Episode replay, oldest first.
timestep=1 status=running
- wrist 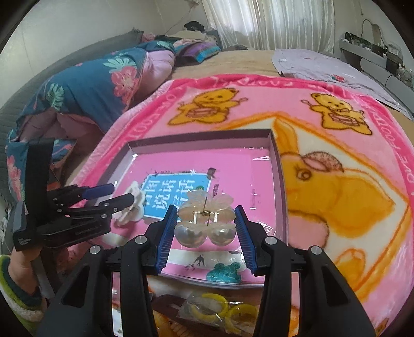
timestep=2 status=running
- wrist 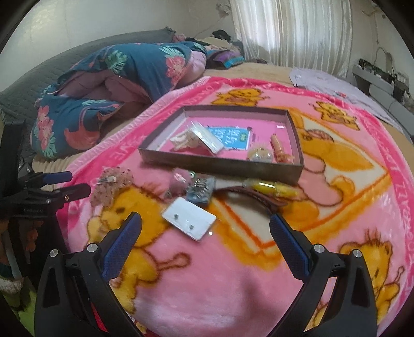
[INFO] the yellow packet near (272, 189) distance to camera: 19.9 centimetres
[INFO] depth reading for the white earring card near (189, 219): 19.4 centimetres
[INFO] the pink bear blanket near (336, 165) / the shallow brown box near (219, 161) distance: 24.9 centimetres
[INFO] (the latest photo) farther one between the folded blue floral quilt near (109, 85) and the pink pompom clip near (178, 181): The folded blue floral quilt
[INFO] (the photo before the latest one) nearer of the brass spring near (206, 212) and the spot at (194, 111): The brass spring near (206, 212)
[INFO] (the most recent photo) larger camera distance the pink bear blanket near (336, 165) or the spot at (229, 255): The pink bear blanket near (336, 165)
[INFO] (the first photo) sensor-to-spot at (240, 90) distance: 45.0 centimetres
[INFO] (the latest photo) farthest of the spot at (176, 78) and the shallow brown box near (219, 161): The spot at (176, 78)
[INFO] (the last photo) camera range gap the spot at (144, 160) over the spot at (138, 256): 14.1 centimetres
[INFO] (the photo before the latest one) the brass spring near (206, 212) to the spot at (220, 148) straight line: 19.0 centimetres
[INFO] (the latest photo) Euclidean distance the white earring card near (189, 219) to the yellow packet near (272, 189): 11.6 centimetres
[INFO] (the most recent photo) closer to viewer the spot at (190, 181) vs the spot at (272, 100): The spot at (190, 181)
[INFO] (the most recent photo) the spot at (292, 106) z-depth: 45.6 centimetres
